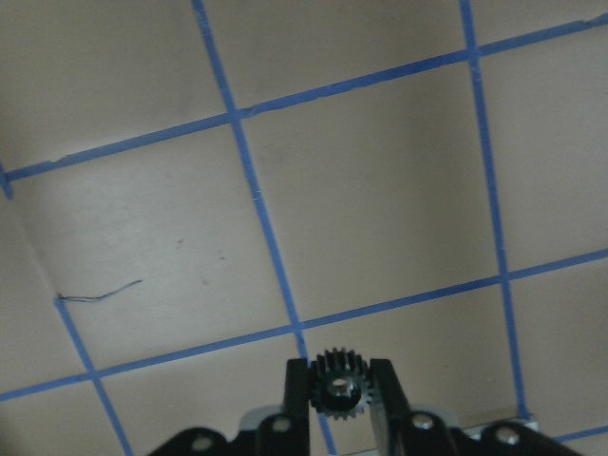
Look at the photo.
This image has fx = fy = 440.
distant one of the surface at (118, 160), the surface at (549, 343): surface at (549, 343)
est. distance the surface at (540, 240) to the surface at (549, 343) (cm): 13.2
depth of the surface at (148, 325) (cm): 49.7
depth to the surface at (540, 240) (cm): 47.9
depth reading for the surface at (188, 375) (cm): 51.8
true distance the surface at (118, 160) to the surface at (148, 325) (cm): 18.6
